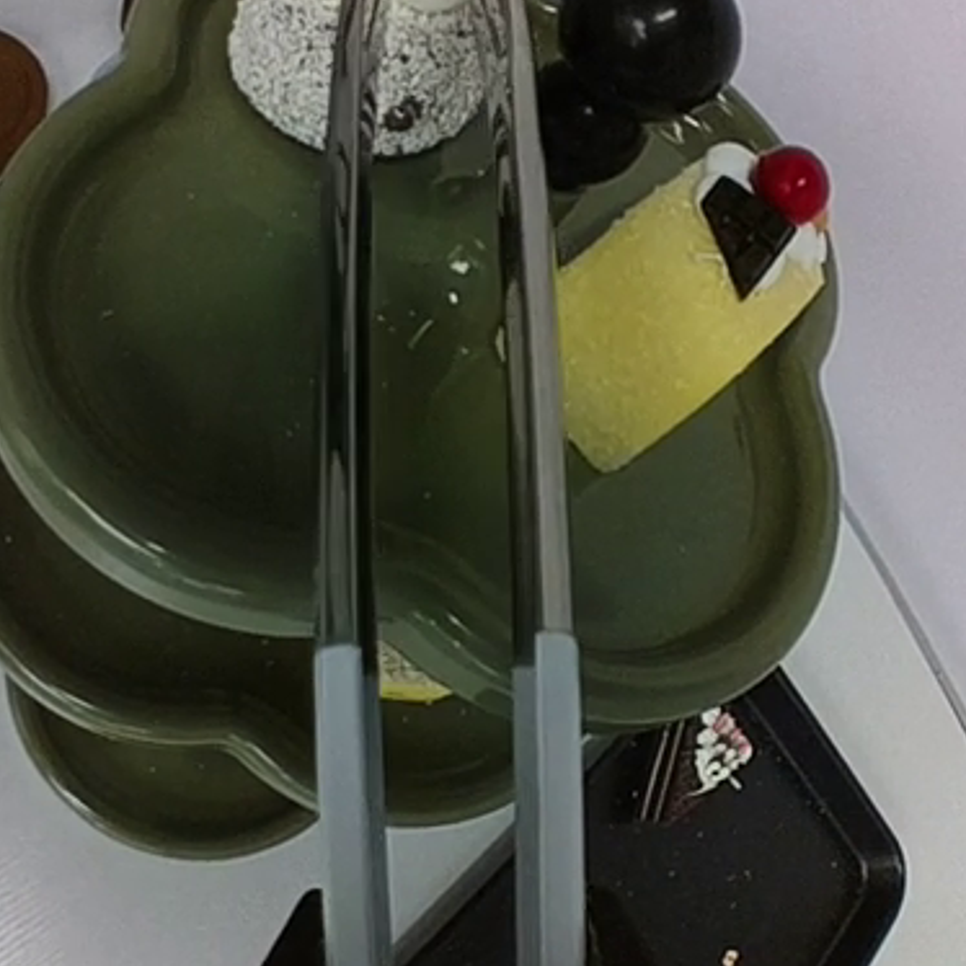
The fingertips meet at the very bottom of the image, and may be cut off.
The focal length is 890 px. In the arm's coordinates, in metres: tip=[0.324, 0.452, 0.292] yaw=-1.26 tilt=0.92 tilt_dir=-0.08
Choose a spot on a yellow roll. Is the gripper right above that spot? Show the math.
Yellow roll: at (654, 321)
Going straight down, the gripper lands at: (157, 834)
Error right in the picture ≈ 0.043 m
Error up in the picture ≈ 0.094 m
Picture right, in the arm's axes = (cos(yaw), sin(yaw)) = (cos(-1.26), sin(-1.26)) = (0.306, -0.952)
Picture up, in the arm's axes = (-sin(yaw), cos(yaw)) = (0.952, 0.306)
Move = error right · picture right + error up · picture up = 0.043 · (0.306, -0.952) + 0.094 · (0.952, 0.306) = (0.103, -0.012) m
New position = tip + move = (0.324, 0.452) + (0.103, -0.012) = (0.427, 0.440) m
Length of the move = √(0.103² + (-0.012)²) = 0.104 m
Lined up (within 0.02 m)? 0.104 ≥ 0.02, so no
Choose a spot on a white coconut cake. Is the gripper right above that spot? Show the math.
White coconut cake: at (293, 50)
Going straight down, the gripper lands at: (157, 834)
Error right in the picture ≈ -0.022 m (as if seen from straight overhead; perspective puts the point's pixel right of the landing spot)
Error up in the picture ≈ 0.150 m
Picture right, in the arm's axes = (cos(yaw), sin(yaw)) = (cos(-1.26), sin(-1.26)) = (0.306, -0.952)
Picture up, in the arm's axes = (-sin(yaw), cos(yaw)) = (0.952, 0.306)
Move = error right · picture right + error up · picture up = -0.022 · (0.306, -0.952) + 0.150 · (0.952, 0.306) = (0.136, 0.067) m
New position = tip + move = (0.324, 0.452) + (0.136, 0.067) = (0.460, 0.519) m
Length of the move = √(0.136² + 0.067²) = 0.152 m
Lined up (within 0.02 m)? 0.152 ≥ 0.02, so no
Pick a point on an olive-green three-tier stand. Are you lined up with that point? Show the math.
Olive-green three-tier stand: at (153, 349)
Going straight down, the gripper lands at: (157, 834)
Error right in the picture ≈ -0.036 m
Error up in the picture ≈ 0.090 m
Picture right, in the arm's axes = (cos(yaw), sin(yaw)) = (cos(-1.26), sin(-1.26)) = (0.306, -0.952)
Picture up, in the arm's axes = (-sin(yaw), cos(yaw)) = (0.952, 0.306)
Move = error right · picture right + error up · picture up = -0.036 · (0.306, -0.952) + 0.090 · (0.952, 0.306) = (0.075, 0.062) m
New position = tip + move = (0.324, 0.452) + (0.075, 0.062) = (0.399, 0.514) m
Length of the move = √(0.075² + 0.062²) = 0.097 m
Lined up (within 0.02 m)? 0.097 ≥ 0.02, so no
